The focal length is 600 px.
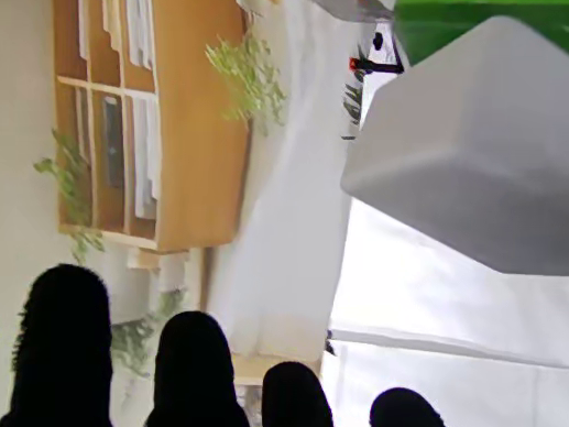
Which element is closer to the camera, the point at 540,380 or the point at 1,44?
the point at 1,44

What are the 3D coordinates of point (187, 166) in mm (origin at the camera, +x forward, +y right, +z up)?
(589, -90, 46)

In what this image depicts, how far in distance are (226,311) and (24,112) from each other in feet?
1.13

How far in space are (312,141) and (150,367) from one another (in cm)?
42.0

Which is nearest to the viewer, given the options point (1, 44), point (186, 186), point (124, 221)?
point (1, 44)

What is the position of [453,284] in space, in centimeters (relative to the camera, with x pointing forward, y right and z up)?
(178.1, 51.6, -21.4)

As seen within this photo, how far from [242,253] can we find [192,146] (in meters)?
0.17

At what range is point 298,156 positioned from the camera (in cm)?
82.1

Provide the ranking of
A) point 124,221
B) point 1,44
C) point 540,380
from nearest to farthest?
point 1,44 → point 124,221 → point 540,380

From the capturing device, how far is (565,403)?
1.67m

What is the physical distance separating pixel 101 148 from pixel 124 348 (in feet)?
0.55

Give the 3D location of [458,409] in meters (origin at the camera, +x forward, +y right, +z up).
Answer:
(1.752, 0.517, -0.578)

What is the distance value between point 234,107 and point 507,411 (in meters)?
1.44

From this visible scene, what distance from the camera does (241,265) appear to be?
0.72 metres

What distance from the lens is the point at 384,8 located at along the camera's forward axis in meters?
0.88

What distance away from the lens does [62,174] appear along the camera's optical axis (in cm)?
46.1

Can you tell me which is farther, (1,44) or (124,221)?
(124,221)

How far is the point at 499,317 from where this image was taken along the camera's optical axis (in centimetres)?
174.8

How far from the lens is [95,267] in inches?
19.20

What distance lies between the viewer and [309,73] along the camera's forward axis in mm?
863

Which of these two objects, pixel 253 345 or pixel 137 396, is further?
pixel 253 345

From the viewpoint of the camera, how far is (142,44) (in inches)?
21.48

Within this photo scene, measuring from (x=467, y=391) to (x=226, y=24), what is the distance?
143.7 centimetres
